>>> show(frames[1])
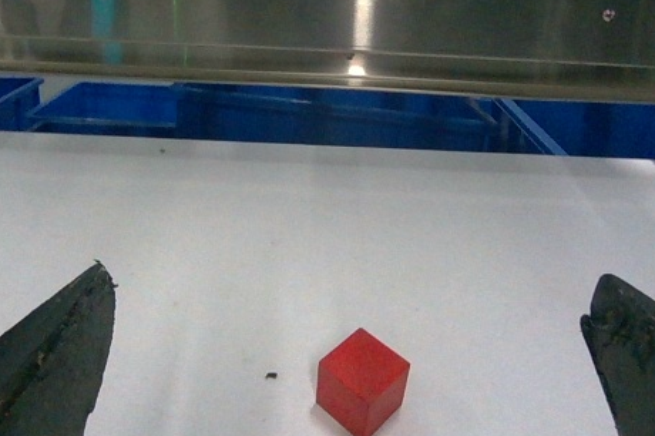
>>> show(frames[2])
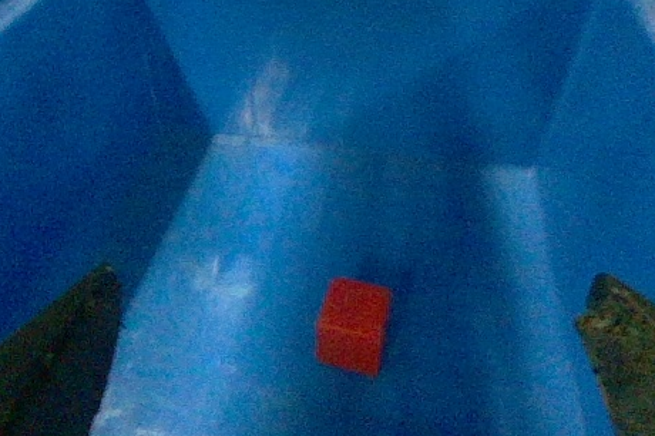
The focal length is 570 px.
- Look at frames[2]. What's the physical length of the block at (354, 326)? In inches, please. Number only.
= 2.0
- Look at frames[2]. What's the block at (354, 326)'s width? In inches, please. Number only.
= 1.4
